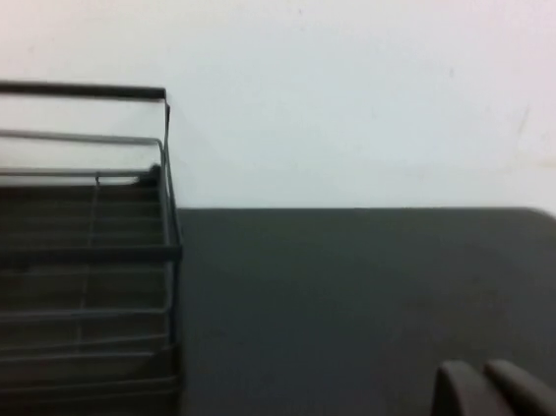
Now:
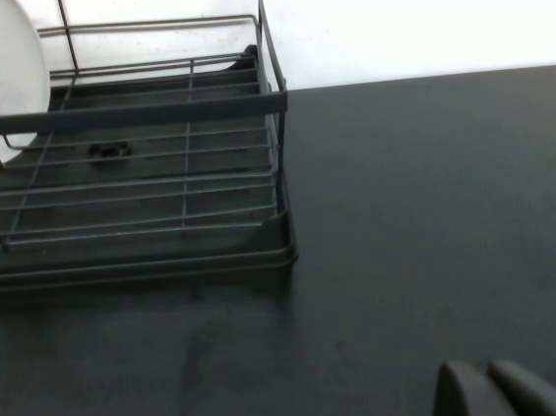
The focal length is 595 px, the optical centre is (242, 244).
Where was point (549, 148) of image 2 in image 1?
[410, 286]
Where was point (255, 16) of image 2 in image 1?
[161, 142]
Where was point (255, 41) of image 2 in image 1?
[159, 163]
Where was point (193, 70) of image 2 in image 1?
[98, 182]
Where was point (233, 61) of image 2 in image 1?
[138, 177]
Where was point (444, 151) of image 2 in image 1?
[322, 283]
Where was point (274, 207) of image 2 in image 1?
[166, 336]
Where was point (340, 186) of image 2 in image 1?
[230, 312]
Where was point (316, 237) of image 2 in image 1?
[204, 364]
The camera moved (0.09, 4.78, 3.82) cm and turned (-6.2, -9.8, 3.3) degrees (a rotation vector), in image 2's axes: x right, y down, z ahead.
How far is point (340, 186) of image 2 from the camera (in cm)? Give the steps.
In image 1: (230, 312)
Lens distortion: small
Corrected for the turn = (230, 312) rotated by (6.2, 9.8, -3.3) degrees = (334, 245)
Disparity in y = 245 - 186 = 59 px
Pixels from centre = 245 - 244 = 1 px
Depth = (focal length × move down - pixels from centre × move ahead) / disparity = (595 × 4.78 - 1 × 3.82) / 59 = (2844.1 - 3.82) / 59 = 2840.28 / 59 = 48.1 cm
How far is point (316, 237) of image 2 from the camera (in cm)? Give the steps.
In image 1: (204, 364)
Lens distortion: small
Corrected for the turn = (204, 364) rotated by (6.2, 9.8, -3.3) degrees = (311, 297)
Disparity in y = 297 - 237 = 60 px
Pixels from centre = 297 - 244 = 53 px
Depth = (focal length × move down - pixels from centre × move ahead) / disparity = (595 × 4.78 - 53 × 3.82) / 60 = (2844.1 - 202.46) / 60 = 2641.64 / 60 = 44.0 cm
